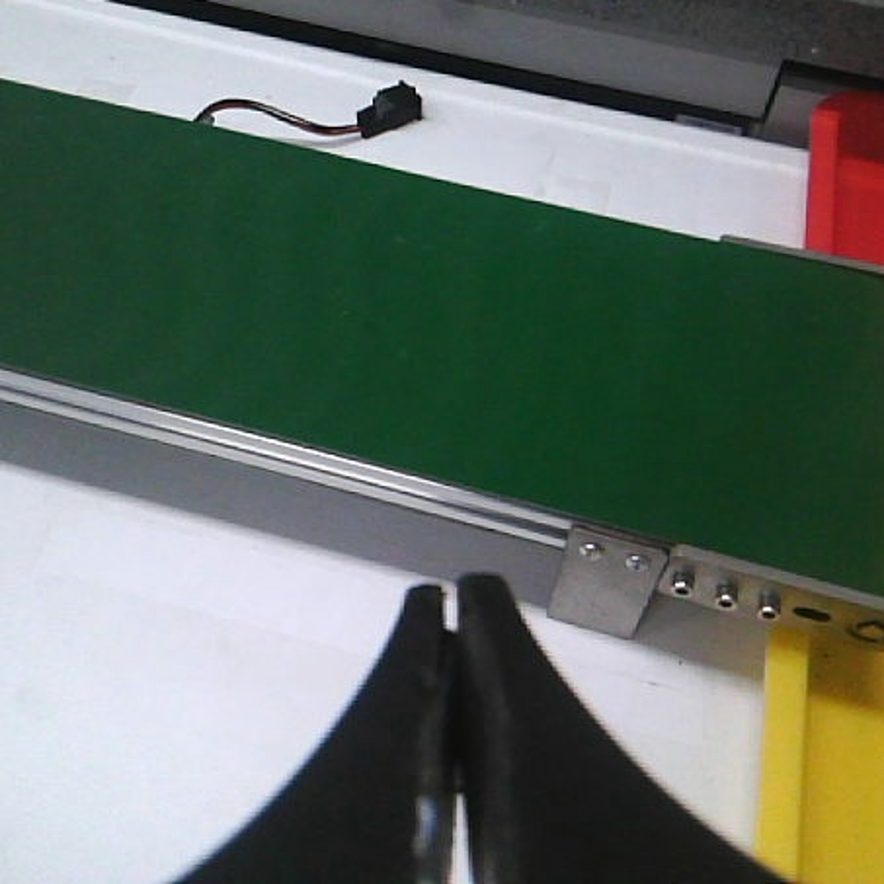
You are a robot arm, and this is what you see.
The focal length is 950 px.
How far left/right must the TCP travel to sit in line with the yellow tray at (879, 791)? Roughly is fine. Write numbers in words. Fifteen centimetres right
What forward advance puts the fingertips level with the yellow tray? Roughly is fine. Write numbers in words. Sixteen centimetres
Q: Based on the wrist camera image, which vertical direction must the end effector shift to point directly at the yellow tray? Down
